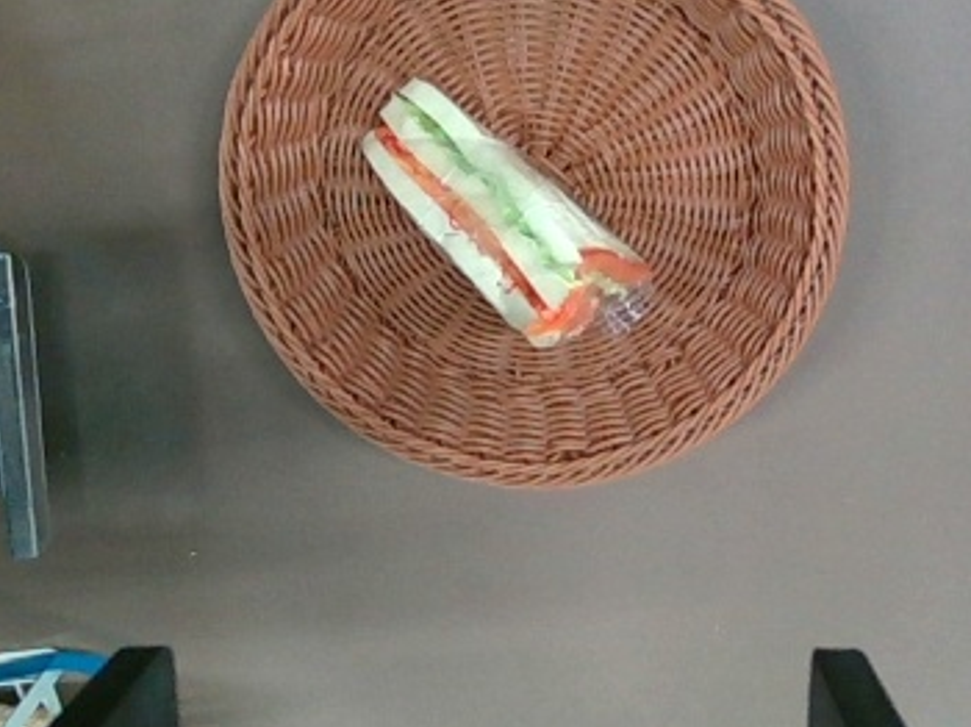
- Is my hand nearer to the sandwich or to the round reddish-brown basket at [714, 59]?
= sandwich
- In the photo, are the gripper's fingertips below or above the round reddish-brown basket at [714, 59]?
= below
